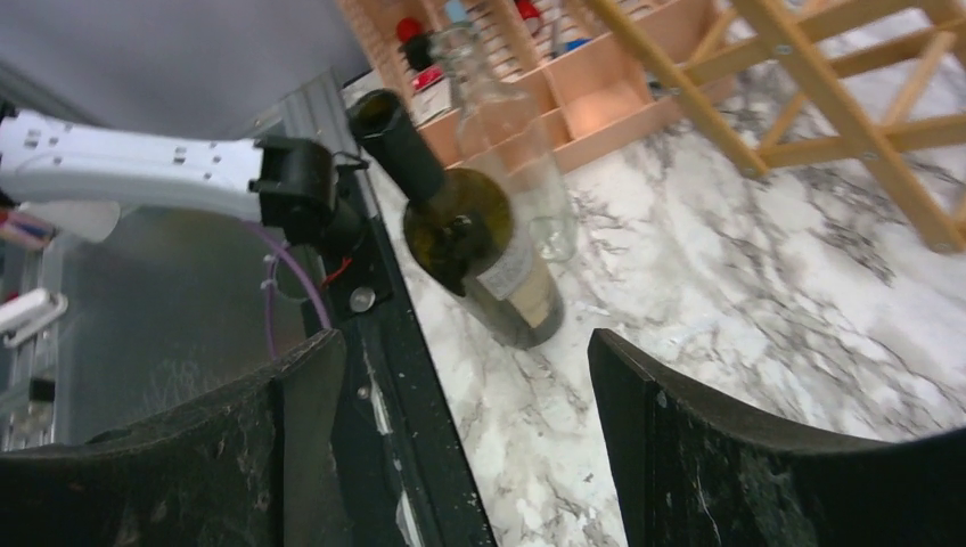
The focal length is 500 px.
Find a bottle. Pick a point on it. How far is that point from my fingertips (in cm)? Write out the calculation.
Where the fingertips would meet: at (468, 339), depth ≈ 14.9 cm
Bottle: at (471, 247), depth ≈ 29.8 cm
Ahead = object depth − fingertip depth = 29.8 − 14.9 = 14.9 cm
Right of the fingertips ≈ -0.4 cm
Down from the fingertips ≈ -3.6 cm
Distance = √(ahead² + right² + down²) = √(14.9² + (-0.4)² + (-3.6)²) = 15.3 cm
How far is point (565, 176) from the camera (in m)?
0.522
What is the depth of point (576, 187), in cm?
51.2
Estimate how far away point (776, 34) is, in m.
0.315
